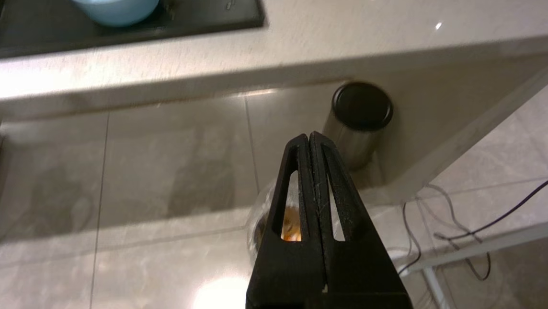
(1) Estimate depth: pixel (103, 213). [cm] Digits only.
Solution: 116.6
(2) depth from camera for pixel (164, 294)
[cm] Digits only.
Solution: 104.2
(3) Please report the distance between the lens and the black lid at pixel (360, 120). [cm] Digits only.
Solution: 98.5
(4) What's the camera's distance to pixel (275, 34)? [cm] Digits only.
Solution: 41.6
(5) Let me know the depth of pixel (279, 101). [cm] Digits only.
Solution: 140.3
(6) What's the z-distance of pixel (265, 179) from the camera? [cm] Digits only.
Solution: 122.4
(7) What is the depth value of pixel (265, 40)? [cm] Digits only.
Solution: 41.1
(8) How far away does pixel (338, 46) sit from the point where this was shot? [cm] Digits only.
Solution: 40.8
